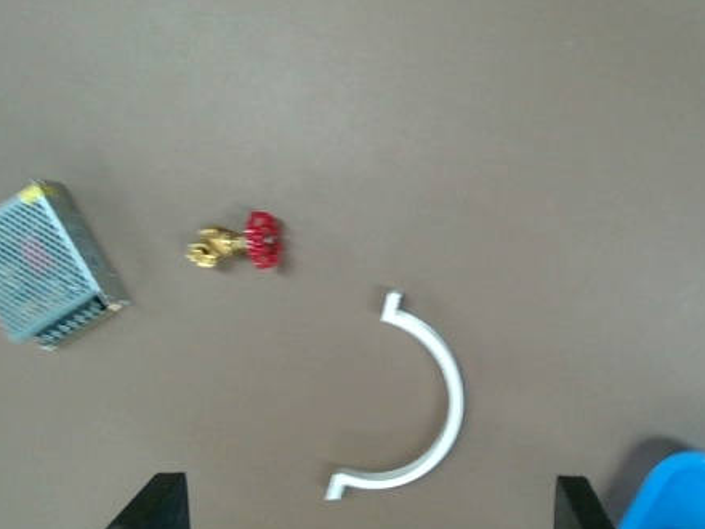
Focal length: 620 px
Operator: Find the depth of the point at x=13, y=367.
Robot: Estimated at 63.4 cm.
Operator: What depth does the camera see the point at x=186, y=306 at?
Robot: Maybe 60.1 cm.
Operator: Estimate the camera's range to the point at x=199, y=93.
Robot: Somewhere near 58.6 cm.
